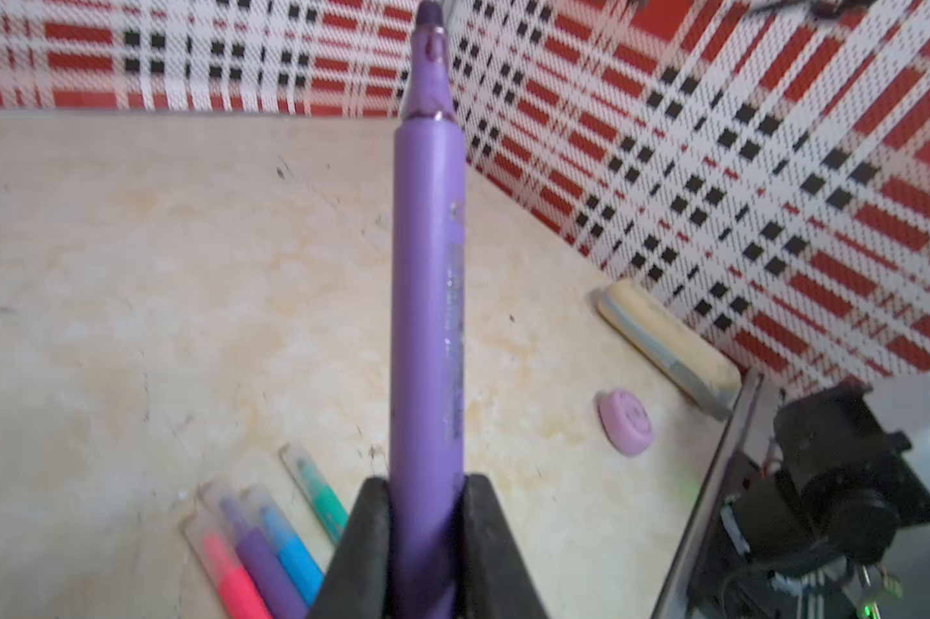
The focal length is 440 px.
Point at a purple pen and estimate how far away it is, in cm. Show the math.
Pixel: (431, 168)
Edge pixels: (391, 322), (462, 322)
Apparent span = 462 - 391 = 71 px
Physical span ≈ 1.3 cm
Depth = focal length × physical span / apparent span = 440 × 1.3 / 71 = 8.1 cm
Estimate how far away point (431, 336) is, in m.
0.076
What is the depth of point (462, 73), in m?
0.857
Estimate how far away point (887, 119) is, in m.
0.489
